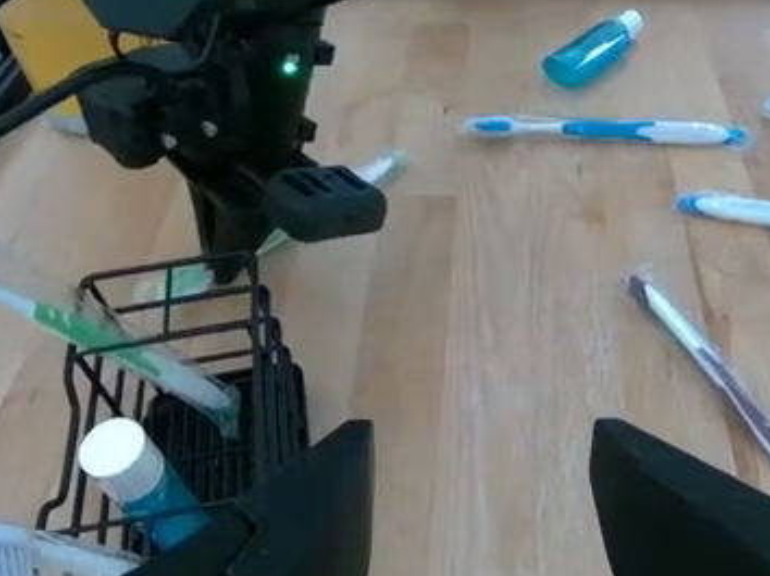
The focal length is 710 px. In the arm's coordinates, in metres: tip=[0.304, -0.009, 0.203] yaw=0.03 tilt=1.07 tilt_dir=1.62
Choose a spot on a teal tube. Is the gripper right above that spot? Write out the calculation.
Teal tube: pixel (142, 479)
Spot straight below the gripper: below the image
Offset right in the image: about -0.108 m
Offset up in the image: about 0.060 m
Image right, in the arm's axes = (cos(yaw), sin(yaw)) = (cos(0.03), sin(0.03)) = (1.000, 0.030)
Image up, in the arm's axes = (-sin(yaw), cos(yaw)) = (-0.030, 1.000)
Move = offset right * image right + offset up * image up = -0.108 * (1.000, 0.030) + 0.060 * (-0.030, 1.000) = (-0.110, 0.057) m
Target = tip + move = (0.304, -0.009) + (-0.110, 0.057) = (0.194, 0.048) m
Distance to move = sqrt((-0.110)^2 + 0.057^2) = 0.124 m
Lined up (within 0.02 m)? 0.124 >= 0.02, so no
